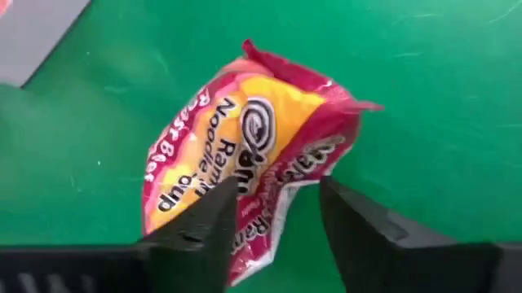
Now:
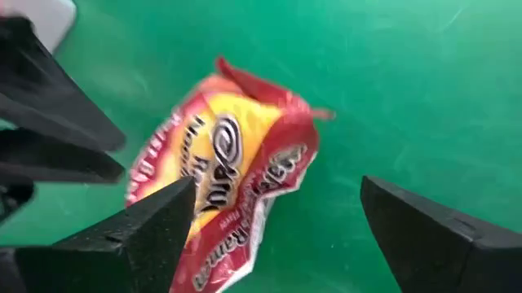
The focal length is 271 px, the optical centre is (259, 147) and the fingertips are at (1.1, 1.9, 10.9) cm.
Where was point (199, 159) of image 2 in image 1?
[225, 142]
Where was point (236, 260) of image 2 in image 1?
[255, 250]
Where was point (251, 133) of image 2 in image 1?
[287, 119]
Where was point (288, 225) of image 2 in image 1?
[312, 218]
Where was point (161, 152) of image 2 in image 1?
[183, 132]
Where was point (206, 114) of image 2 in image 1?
[237, 96]
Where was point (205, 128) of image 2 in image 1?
[234, 110]
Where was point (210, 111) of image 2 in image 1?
[241, 92]
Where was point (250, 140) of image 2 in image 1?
[285, 127]
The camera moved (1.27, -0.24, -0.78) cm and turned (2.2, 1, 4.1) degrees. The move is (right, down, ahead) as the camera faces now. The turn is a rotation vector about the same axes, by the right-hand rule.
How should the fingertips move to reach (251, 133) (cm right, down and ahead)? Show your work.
In image 1: (287, 119)
Lens distortion: small
With the camera's turn undone = (287, 119) rotated by (-2.2, -1, -4.1) degrees = (280, 128)
Shift in x = 280 - 251 = 29 px
Pixels from centre = 280 - 259 = 21 px
Depth = (focal length * move right - pixels from centre * move ahead) / shift = (271 * 1.27 - 21 * (-0.78)) / 29 = (344.17 - (-16.38)) / 29 = 360.55 / 29 = 12.4 cm
Right of the camera = (x - centre x) * depth / focal length = (251 - 259) * 12.4 / 271 = -0.4 cm
Down from the camera = (y - centre y) * depth / focal length = (133 - 147) * 12.4 / 271 = -0.6 cm
Offset = (right, down, depth) - fingertips = (-0.4, -0.6, 12.4) - (1.1, 1.9, 10.9) = (-1.5, -2.5, 1.5) cm
Between the fingers? no
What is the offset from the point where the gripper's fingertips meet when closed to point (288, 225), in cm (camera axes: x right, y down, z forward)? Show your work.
In image 1: (312, 218)
Lens distortion: small
With the camera's turn undone = (312, 218) rotated by (-2.2, -1, -4.1) degrees = (313, 225)
Shift in x = 313 - 288 = 25 px
Pixels from centre = 313 - 259 = 54 px
Depth = (focal length * move right - pixels from centre * move ahead) / shift = (271 * 1.27 - 54 * (-0.78)) / 25 = (344.17 - (-42.12)) / 25 = 386.29 / 25 = 15.5 cm
Right of the camera = (x - centre x) * depth / focal length = (288 - 259) * 15.5 / 271 = 1.7 cm
Down from the camera = (y - centre y) * depth / focal length = (225 - 147) * 15.5 / 271 = 4.5 cm
Offset = (right, down, depth) - fingertips = (1.7, 4.5, 15.5) - (1.1, 1.9, 10.9) = (0.6, 2.6, 4.6) cm
Between the fingers? no
